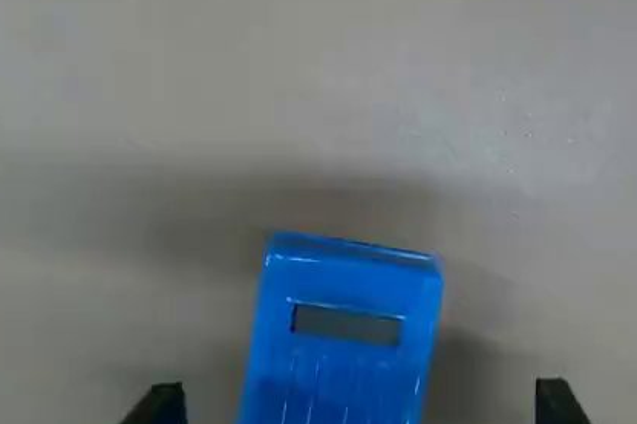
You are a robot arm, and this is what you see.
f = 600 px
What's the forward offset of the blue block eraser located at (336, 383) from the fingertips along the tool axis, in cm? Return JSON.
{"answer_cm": 1.1}
